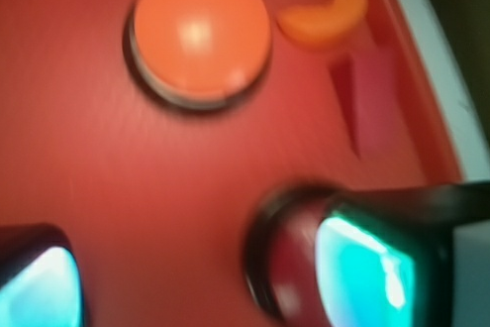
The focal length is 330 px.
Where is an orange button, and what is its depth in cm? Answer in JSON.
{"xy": [200, 28], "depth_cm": 16.5}
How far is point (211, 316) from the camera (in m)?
0.186
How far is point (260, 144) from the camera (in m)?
0.198
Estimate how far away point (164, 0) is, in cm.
16.5
